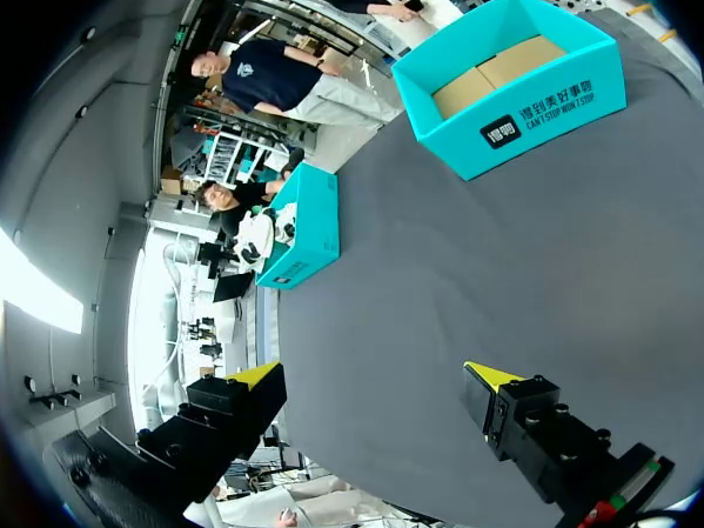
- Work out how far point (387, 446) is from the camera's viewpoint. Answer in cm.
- 42.3 centimetres
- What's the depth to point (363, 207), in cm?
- 63.8 centimetres
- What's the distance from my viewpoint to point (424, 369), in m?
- 0.400 metres
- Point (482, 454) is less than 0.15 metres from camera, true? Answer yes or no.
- No
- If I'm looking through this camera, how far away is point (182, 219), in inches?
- 165.1 inches
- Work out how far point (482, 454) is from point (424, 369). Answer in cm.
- 19.2 centimetres
